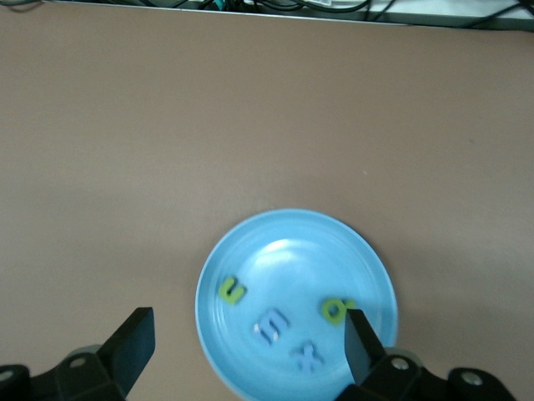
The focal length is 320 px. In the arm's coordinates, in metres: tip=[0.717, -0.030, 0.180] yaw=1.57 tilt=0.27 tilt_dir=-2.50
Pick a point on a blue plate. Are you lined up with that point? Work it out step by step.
Blue plate: at (282, 277)
Spot straight below the gripper: (288, 284)
Offset right in the picture ≈ -0.006 m
Offset up in the picture ≈ 0.006 m
Picture right, in the arm's axes = (cos(yaw), sin(yaw)) = (cos(1.57), sin(1.57)) = (0.001, 1.000)
Picture up, in the arm's axes = (-sin(yaw), cos(yaw)) = (-1.000, 0.001)
Move = offset right · picture right + offset up · picture up = -0.006 · (0.001, 1.000) + 0.006 · (-1.000, 0.001) = (-0.006, -0.006) m
Target = tip + move = (0.717, -0.030) + (-0.006, -0.006) = (0.711, -0.036) m
Length of the move = √((-0.006)² + (-0.006)²) = 0.008 m
Lined up (within 0.02 m)? 0.008 < 0.02, so yes
